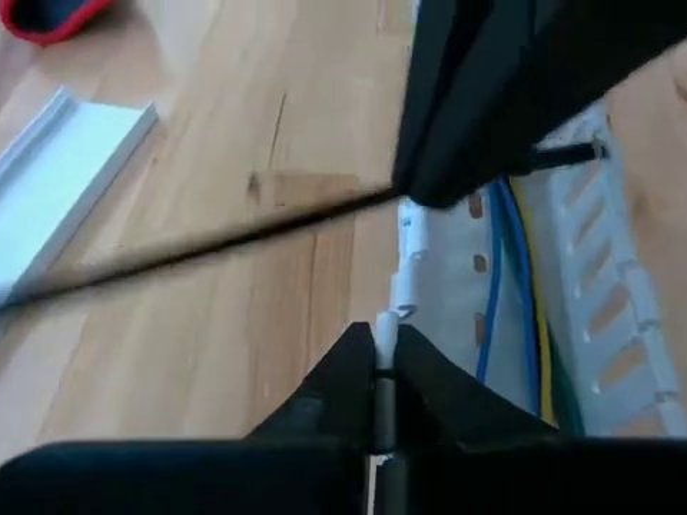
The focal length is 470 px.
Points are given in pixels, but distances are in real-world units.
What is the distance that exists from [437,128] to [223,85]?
176 mm

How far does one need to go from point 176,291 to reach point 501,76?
0.138 metres

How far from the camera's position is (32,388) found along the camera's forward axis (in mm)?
156

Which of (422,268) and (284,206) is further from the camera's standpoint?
(284,206)

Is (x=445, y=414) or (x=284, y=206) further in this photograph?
(x=284, y=206)

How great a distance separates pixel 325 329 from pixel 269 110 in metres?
0.118

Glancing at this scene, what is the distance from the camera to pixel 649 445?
3.5 cm

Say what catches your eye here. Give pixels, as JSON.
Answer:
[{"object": "cables", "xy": [530, 309]}]

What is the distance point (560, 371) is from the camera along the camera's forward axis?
0.516ft

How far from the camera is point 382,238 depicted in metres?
0.181

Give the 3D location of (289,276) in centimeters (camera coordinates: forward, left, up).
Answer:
(17.4, 2.0, -0.7)

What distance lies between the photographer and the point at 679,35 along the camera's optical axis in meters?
0.077

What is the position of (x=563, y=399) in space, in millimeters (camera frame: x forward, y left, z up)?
(152, -72, -47)

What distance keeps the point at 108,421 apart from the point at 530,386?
14.0 cm

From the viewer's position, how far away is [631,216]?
181 millimetres

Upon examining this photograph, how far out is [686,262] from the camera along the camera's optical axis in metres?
0.169

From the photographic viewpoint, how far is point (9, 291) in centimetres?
17.6

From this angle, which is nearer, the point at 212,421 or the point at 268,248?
the point at 212,421
